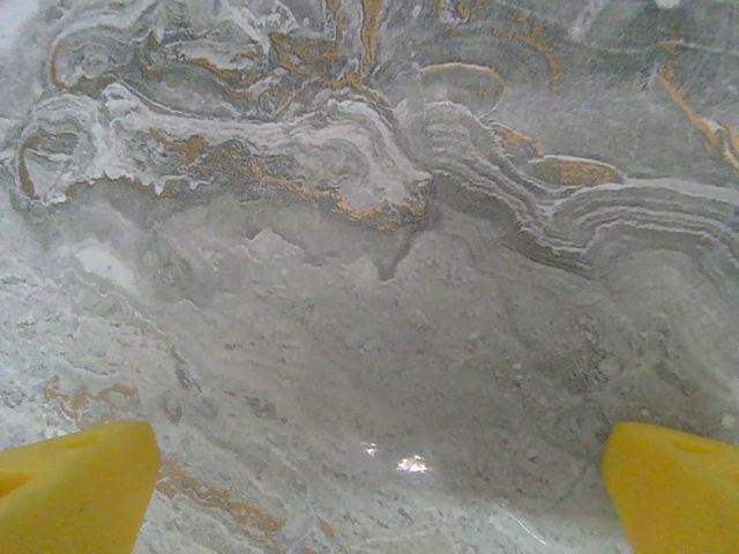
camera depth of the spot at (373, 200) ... 4 inches.
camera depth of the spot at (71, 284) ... 4 inches.
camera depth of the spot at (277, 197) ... 4 inches.
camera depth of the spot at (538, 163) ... 3 inches.
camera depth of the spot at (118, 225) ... 4 inches.
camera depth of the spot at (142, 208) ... 4 inches.
